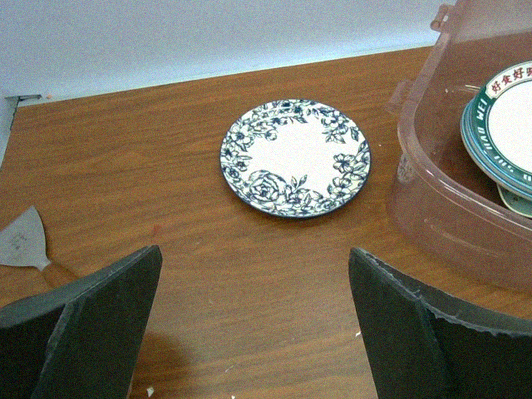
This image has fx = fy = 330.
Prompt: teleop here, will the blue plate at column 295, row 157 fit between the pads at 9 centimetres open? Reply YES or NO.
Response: NO.

